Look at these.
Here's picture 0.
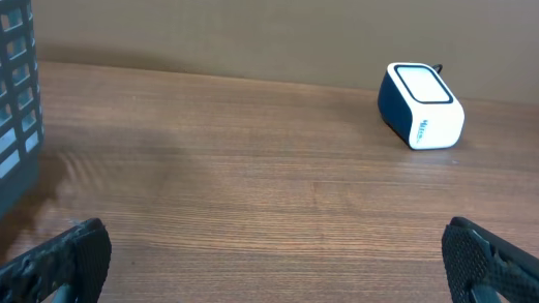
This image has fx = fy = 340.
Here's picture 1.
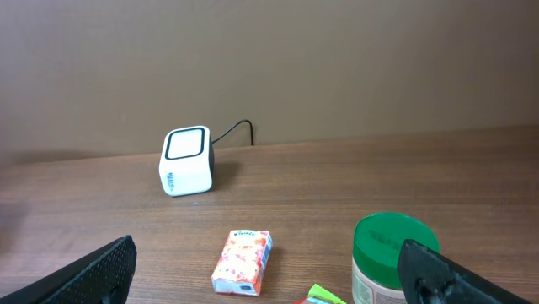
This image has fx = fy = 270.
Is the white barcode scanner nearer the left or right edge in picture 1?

Left

